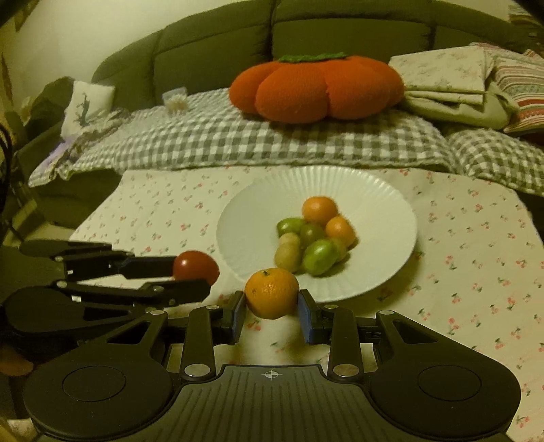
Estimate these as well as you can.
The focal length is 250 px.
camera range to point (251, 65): 30.8 in.
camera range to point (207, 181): 17.1 in.
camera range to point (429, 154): 13.0 in.
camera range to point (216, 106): 24.0 in.
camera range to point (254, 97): 16.0 in.
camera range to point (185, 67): 33.7 in.
